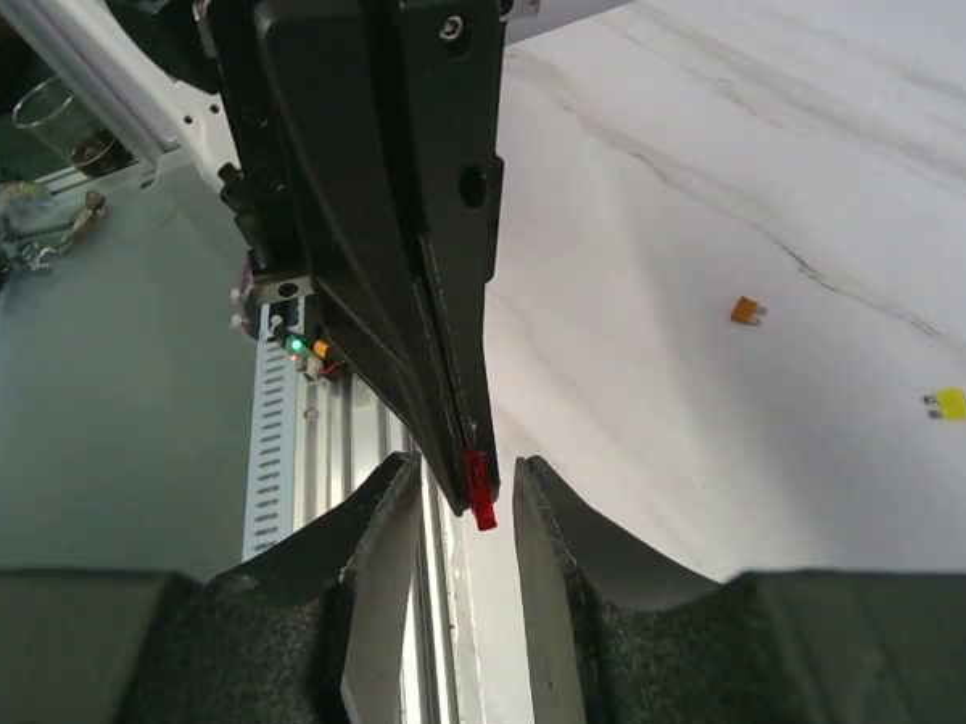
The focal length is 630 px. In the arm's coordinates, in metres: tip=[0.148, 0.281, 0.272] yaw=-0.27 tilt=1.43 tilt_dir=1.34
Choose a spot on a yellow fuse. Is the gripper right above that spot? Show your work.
Yellow fuse: pixel (950, 406)
Where the gripper would land: (472, 491)
Gap right in the picture ~ 0.223 m
Gap up in the picture ~ 0.121 m
Picture right, in the arm's axes = (cos(yaw), sin(yaw)) = (cos(-0.27), sin(-0.27)) = (0.964, -0.267)
Picture up, in the arm's axes = (-sin(yaw), cos(yaw)) = (0.267, 0.964)
Move = gap right * picture right + gap up * picture up = 0.223 * (0.964, -0.267) + 0.121 * (0.267, 0.964) = (0.247, 0.057) m
Goal = tip + move = (0.148, 0.281) + (0.247, 0.057) = (0.395, 0.338) m
Distance to move = sqrt(0.247**2 + 0.057**2) = 0.253 m
Lined up (within 0.02 m)? 0.253 >= 0.02, so no
